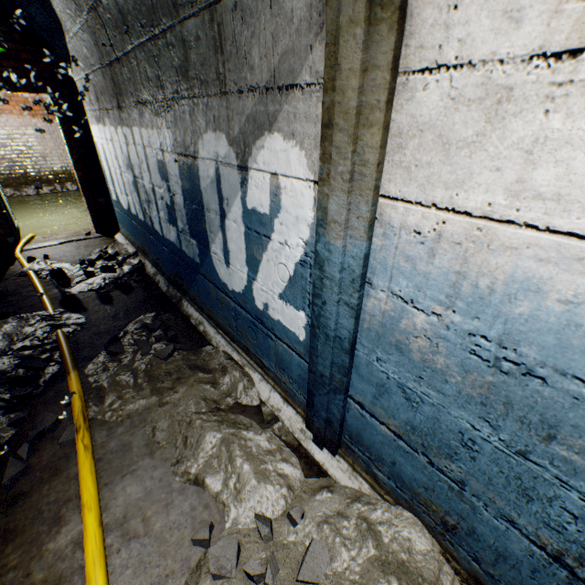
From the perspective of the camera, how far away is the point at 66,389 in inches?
89.2

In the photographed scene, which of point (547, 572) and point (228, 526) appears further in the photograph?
point (228, 526)

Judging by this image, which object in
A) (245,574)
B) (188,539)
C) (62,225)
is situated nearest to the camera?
(245,574)

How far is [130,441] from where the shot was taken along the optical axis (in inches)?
75.2

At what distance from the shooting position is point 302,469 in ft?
5.80

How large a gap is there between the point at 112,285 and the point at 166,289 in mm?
755

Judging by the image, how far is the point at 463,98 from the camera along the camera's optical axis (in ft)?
2.39

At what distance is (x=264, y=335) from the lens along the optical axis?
6.59ft

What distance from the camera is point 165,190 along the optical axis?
2625 millimetres

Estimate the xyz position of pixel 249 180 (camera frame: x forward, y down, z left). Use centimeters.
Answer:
(156, -60, 23)

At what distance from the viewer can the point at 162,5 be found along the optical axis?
1617 millimetres

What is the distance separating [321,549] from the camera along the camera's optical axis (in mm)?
1341

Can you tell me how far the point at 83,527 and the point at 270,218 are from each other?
181 centimetres

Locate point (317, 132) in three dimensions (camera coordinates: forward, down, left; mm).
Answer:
(1109, -608, -95)

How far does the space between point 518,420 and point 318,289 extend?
0.83 m

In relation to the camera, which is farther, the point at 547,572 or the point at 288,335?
the point at 288,335

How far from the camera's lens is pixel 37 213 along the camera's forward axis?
24.9 feet

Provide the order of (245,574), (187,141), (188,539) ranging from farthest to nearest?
(187,141)
(188,539)
(245,574)

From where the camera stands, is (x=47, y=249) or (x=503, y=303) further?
(x=47, y=249)

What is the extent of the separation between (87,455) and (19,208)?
886 cm

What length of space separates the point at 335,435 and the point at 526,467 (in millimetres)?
909

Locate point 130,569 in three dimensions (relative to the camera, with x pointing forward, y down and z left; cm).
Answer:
(137, 129, 76)

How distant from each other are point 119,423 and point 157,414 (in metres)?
0.25
